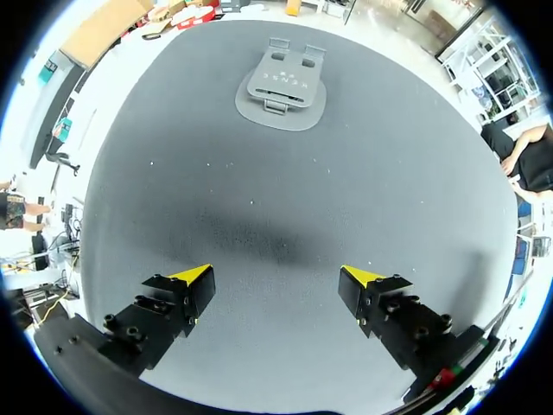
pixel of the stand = (281, 86)
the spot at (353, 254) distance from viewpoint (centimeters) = 14.1
